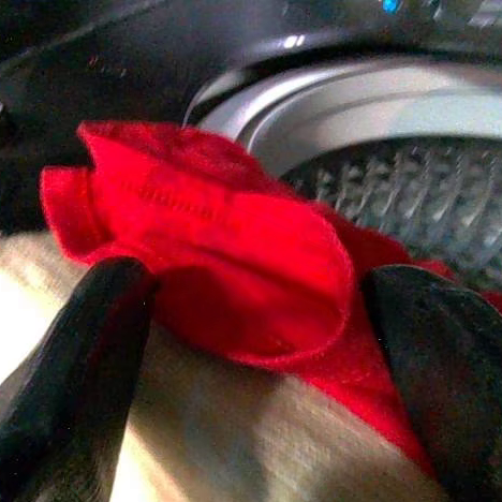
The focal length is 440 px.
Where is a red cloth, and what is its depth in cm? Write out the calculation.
Position in the image: (259, 265)
Opposite edges: (216, 353), (309, 201)
Apparent size = √((309 − 216)² + (353 − 201)²) = 178 px
True size ≈ 4.2 cm
Depth = focal length × true size / apparent size = 440 × 4.2 / 178 = 10.4 cm
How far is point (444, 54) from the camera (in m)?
0.330
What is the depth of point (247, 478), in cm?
8.1
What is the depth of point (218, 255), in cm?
10.8
